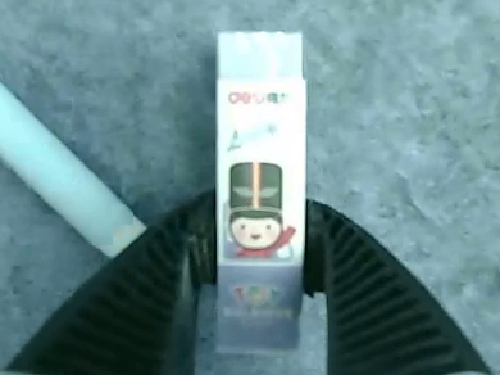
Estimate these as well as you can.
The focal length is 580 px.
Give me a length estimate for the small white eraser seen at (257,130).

6.5 cm

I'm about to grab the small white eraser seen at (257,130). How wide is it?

1.8 cm

